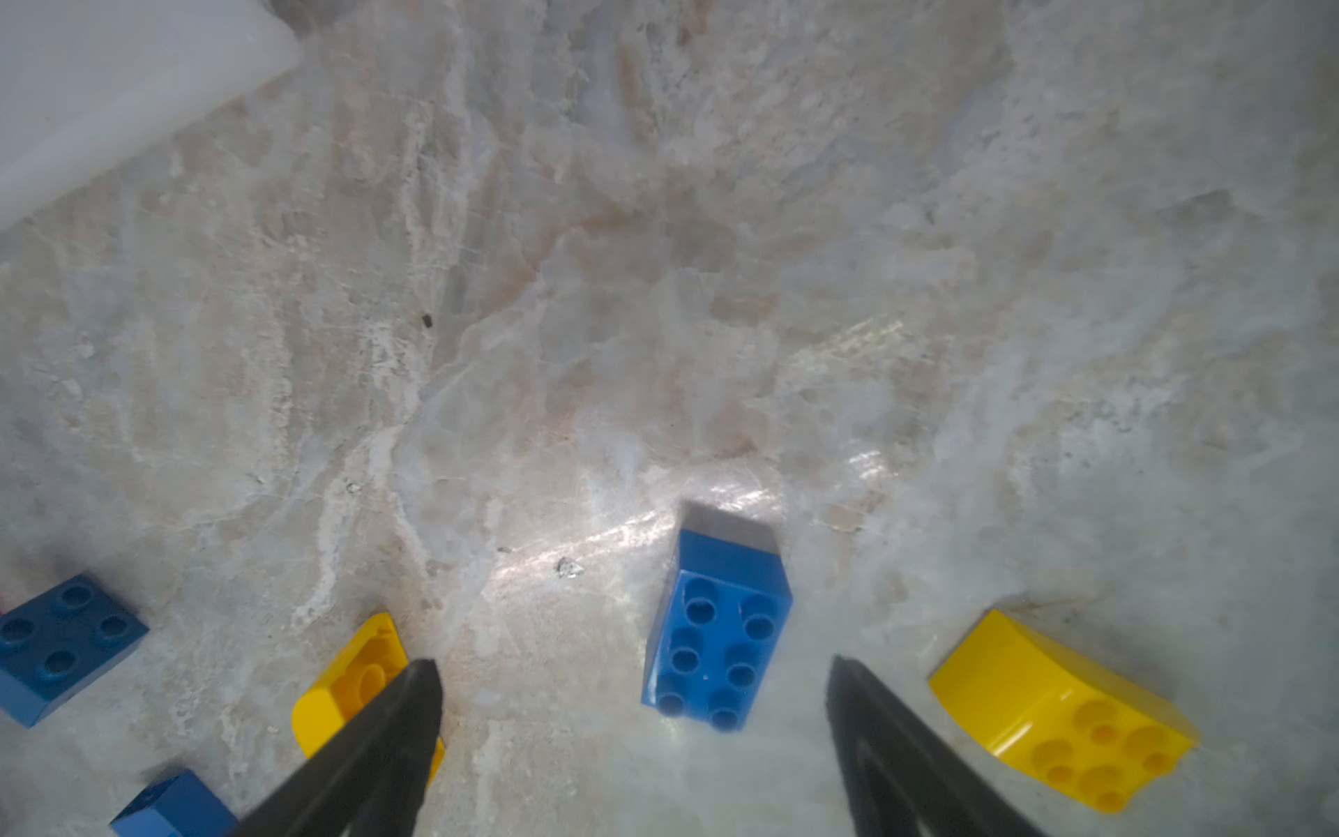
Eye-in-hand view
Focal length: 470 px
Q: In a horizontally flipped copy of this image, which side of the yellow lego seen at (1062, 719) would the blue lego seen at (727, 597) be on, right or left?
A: right
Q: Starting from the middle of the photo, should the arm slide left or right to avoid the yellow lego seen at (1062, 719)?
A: left
